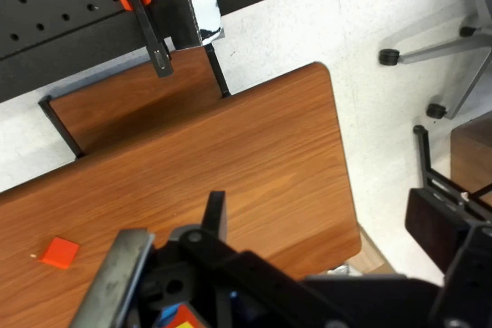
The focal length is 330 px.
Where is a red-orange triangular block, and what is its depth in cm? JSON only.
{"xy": [60, 252], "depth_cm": 37.8}
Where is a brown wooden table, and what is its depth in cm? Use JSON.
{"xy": [266, 150], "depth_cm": 41.2}
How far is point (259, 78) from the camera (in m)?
1.10
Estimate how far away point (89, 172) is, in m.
0.36
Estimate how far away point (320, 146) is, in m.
0.43
